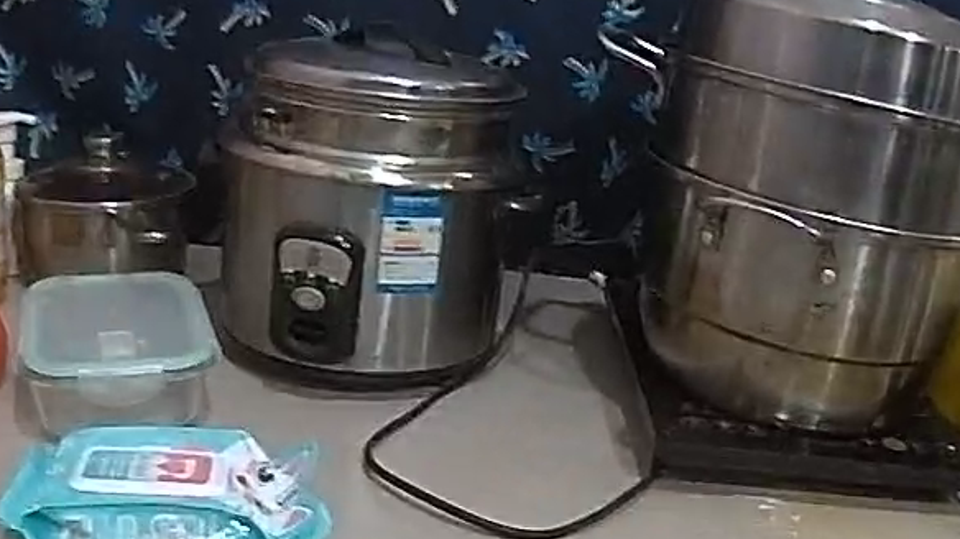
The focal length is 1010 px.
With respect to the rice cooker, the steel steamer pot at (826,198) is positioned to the right in the frame.
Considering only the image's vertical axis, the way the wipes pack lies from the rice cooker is down.
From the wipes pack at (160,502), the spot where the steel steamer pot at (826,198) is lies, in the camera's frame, 42 centimeters right, 20 centimeters up and 10 centimeters forward.
